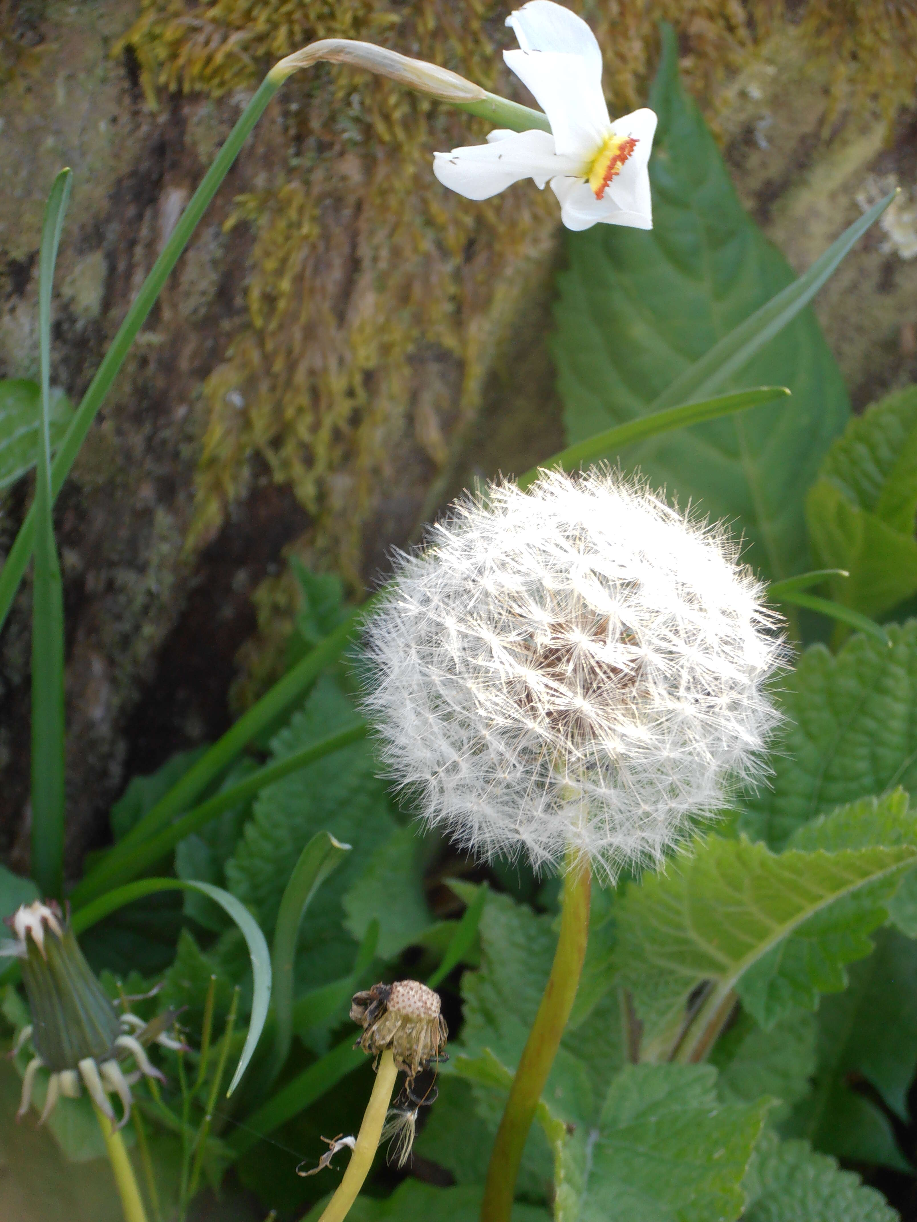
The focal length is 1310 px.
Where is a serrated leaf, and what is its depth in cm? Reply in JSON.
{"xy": [679, 325], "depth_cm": 22.1}
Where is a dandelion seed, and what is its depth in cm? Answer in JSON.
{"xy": [570, 671], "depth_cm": 13.8}
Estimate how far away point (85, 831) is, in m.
0.212
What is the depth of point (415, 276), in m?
0.203
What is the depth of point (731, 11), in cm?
20.9
